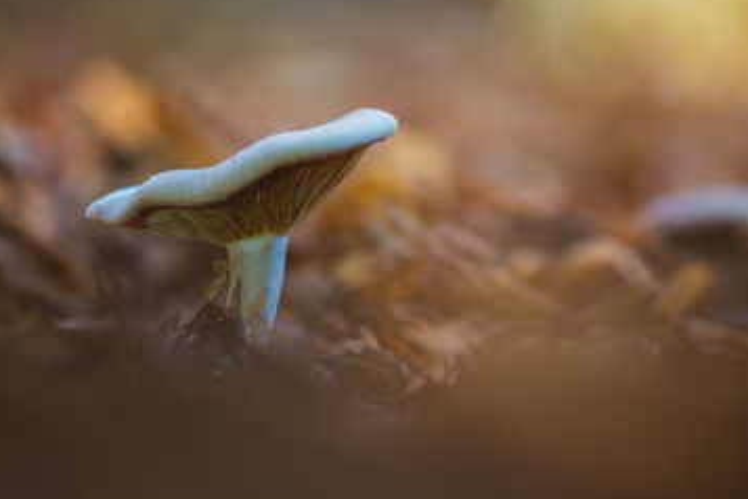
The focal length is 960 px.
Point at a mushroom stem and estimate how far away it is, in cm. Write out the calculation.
Location: (256, 281)
Endpoints: (254, 340), (258, 237)
Size in pixels = √((258 − 254)² + (340 − 237)²) = 103 px
Real size ≈ 2.1 cm
Depth = focal length × real size ÷ size in pixels = 960 × 2.1 ÷ 103 = 19.6 cm
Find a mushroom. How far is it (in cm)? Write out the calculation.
Location: (248, 202)
Endpoints: (93, 219), (394, 131)
Size in pixels = √((394 − 93)² + (219 − 131)²) = 314 px
Real size ≈ 5.9 cm
Depth = focal length × real size ÷ size in pixels = 960 × 5.9 ÷ 314 = 18.0 cm
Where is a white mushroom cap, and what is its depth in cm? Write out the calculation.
Location: (252, 172)
Endpoints: (93, 219), (394, 126)
Size in pixels = √((394 − 93)² + (219 − 126)²) = 315 px
Real size ≈ 5.6 cm
Depth = focal length × real size ÷ size in pixels = 960 × 5.6 ÷ 315 = 17.1 cm
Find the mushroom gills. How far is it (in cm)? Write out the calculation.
Location: (254, 204)
Endpoints: (128, 225), (363, 152)
Size in pixels = √((363 − 128)² + (225 − 152)²) = 246 px
Real size ≈ 4.8 cm
Depth = focal length × real size ÷ size in pixels = 960 × 4.8 ÷ 246 = 18.7 cm
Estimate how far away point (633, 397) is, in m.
0.14
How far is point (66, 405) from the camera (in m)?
0.13
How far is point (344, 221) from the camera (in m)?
0.27
